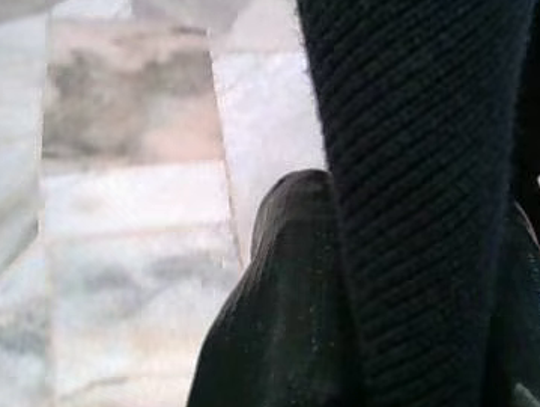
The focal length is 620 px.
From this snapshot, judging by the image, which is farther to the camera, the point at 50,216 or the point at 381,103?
the point at 50,216

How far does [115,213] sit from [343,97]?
3.173 feet

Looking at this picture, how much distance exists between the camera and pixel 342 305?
0.06 metres

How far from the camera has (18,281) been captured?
0.97 m

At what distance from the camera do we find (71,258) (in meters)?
0.97

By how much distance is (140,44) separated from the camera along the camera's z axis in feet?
3.79

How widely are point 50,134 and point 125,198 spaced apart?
210 millimetres

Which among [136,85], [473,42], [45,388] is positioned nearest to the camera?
[473,42]

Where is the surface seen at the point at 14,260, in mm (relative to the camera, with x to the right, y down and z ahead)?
(-388, 84, 994)

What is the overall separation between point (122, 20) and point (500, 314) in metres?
1.23

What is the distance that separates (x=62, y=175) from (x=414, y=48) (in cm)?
105.5

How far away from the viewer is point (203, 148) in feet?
3.32

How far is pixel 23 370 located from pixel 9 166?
13.89 inches

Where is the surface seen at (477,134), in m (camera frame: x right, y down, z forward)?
(0.019, -0.006, 0.055)

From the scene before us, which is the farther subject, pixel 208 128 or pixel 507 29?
pixel 208 128

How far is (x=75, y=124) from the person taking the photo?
3.595ft

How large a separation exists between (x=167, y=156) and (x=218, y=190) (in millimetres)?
116

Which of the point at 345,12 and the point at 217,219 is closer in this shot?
the point at 345,12

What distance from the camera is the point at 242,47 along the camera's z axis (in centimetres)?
110.0

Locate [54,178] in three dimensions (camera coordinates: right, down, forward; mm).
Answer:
(-350, -43, 1050)

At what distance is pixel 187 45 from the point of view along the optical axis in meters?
1.13

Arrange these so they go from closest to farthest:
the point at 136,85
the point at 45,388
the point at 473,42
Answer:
the point at 473,42, the point at 45,388, the point at 136,85

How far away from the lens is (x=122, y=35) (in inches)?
46.38
